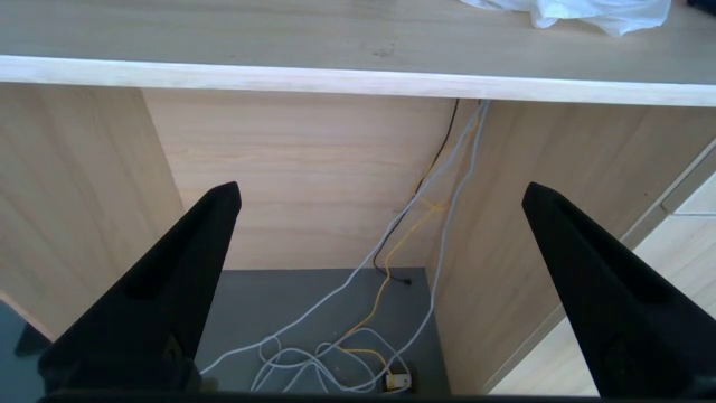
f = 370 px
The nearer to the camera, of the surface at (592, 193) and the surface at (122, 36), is the surface at (122, 36).
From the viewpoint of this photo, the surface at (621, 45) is 317 mm away.
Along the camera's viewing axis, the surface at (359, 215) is 1064 mm out.
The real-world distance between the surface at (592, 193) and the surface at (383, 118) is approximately 461 mm.
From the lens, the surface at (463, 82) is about 273 mm away.
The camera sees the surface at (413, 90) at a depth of 275 mm.
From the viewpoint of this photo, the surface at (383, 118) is 829 mm away.
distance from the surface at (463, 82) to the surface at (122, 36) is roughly 259 mm
